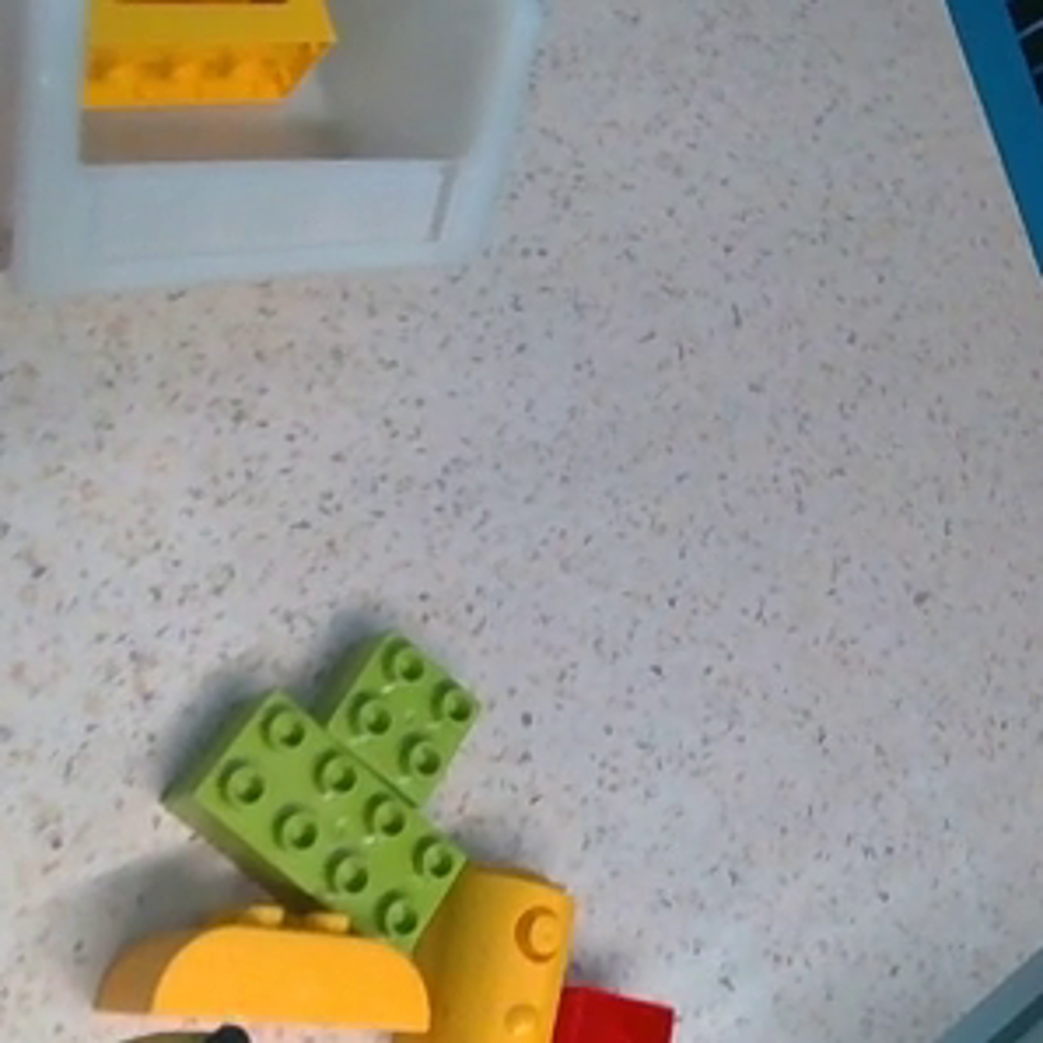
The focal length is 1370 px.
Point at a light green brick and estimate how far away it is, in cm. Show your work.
Location: (281, 799)
Endpoints: (216, 743), (429, 918)
Size in pixels = sqrt((429 - 216)^2 + (918 - 743)^2) = 276 px
Actual size ≈ 6.4 cm
Distance = focal length * actual size / size in pixels = 1370 * 6.4 / 276 = 31.8 cm
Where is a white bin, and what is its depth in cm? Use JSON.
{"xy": [376, 169], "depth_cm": 32.3}
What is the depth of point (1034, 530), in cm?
55.2
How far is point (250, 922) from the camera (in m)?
0.28
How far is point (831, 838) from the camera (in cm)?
44.0
